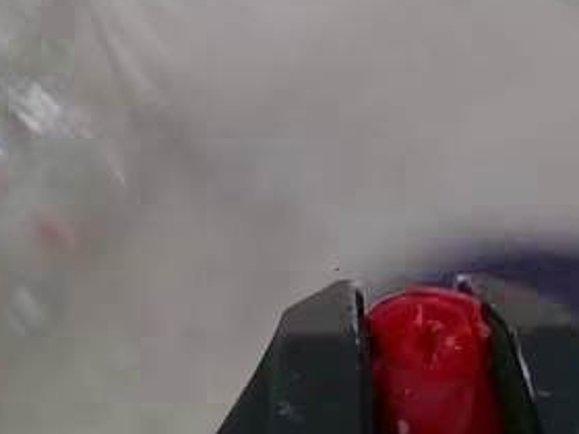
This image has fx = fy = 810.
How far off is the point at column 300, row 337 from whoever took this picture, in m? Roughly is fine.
0.07 m
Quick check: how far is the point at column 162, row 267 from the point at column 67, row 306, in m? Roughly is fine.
0.03 m
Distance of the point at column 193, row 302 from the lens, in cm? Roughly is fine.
23 cm
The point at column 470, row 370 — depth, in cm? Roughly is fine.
7 cm
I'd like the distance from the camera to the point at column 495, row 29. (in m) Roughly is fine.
0.27 m
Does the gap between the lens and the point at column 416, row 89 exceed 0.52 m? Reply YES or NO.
NO
